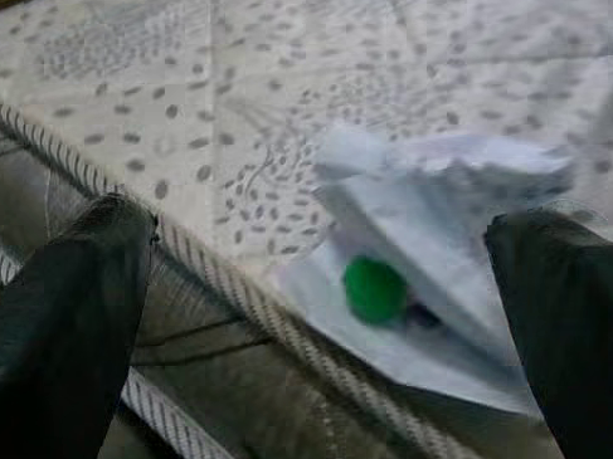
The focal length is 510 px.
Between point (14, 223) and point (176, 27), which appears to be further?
point (176, 27)

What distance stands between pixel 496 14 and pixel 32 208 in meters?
0.25

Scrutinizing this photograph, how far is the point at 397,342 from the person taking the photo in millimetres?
149

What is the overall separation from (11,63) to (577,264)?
11.05 inches

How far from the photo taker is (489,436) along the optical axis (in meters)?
0.13

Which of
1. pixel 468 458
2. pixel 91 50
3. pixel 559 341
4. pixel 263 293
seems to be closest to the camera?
pixel 559 341

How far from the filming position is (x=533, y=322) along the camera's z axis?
8.9cm

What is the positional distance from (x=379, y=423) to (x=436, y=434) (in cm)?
1.4

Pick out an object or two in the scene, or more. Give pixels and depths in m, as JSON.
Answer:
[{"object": "sock", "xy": [437, 234], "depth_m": 0.151}]

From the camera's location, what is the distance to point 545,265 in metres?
0.08

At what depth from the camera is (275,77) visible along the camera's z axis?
9.43 inches

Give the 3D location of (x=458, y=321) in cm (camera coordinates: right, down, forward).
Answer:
(4.1, 2.5, 14.5)

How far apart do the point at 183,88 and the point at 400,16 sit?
12.5 centimetres

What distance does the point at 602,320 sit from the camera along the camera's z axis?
6.9cm

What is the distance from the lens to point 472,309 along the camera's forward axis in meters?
0.14

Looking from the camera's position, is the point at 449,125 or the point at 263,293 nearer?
the point at 263,293

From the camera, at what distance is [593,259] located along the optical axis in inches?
2.94

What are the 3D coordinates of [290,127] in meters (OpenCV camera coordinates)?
(-0.007, -0.043, 0.215)
